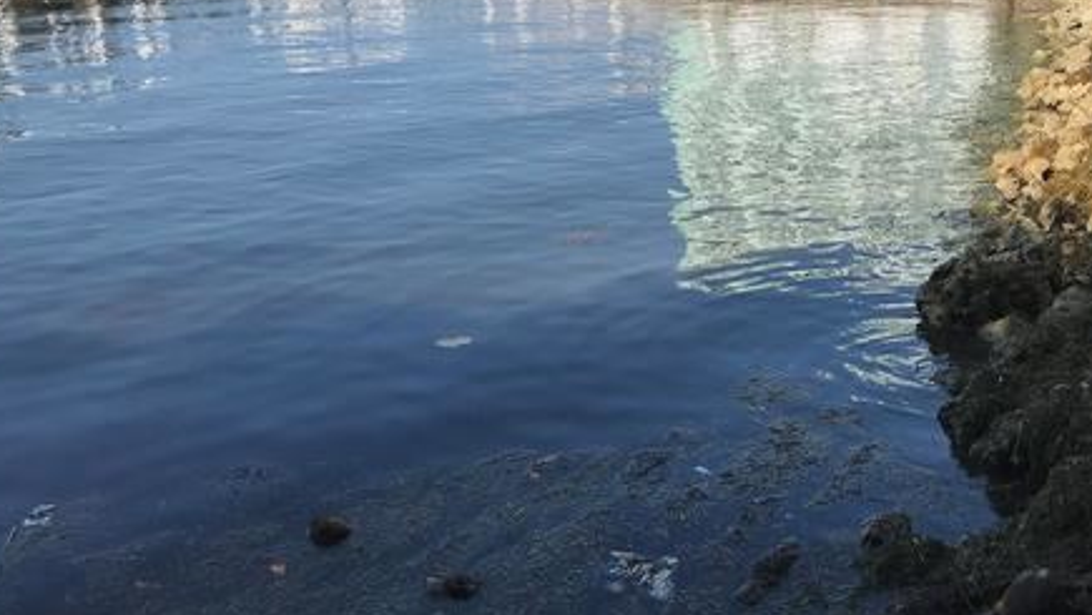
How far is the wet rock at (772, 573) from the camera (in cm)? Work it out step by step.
Opposite edges: (740, 600), (797, 543)
True size ≈ 36.4 cm
Apparent size = √((797 − 740)² + (600 − 543)²) = 81 px
Focal length ≈ 1380 px
Depth = focal length × true size ÷ apparent size = 1380 × 36.4 ÷ 81 = 620.1 cm
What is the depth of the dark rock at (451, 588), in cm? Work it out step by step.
Opposite edges: (427, 585), (481, 585)
True size ≈ 24.3 cm
Apparent size = 481 − 427 = 54 px
Depth = focal length × true size ÷ apparent size = 1380 × 24.3 ÷ 54 = 621.0 cm
